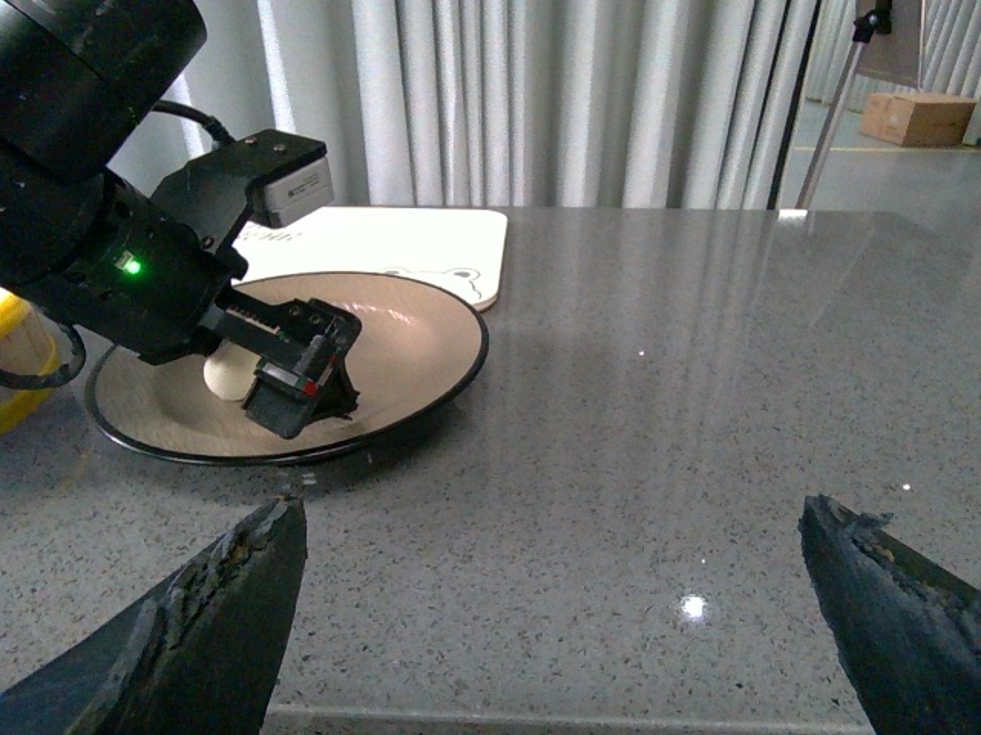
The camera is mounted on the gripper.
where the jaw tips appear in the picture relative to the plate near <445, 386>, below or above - below
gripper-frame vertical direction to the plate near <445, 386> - down
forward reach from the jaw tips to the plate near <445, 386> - 20.4 centimeters
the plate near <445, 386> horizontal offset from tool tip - left: 3.3 centimeters
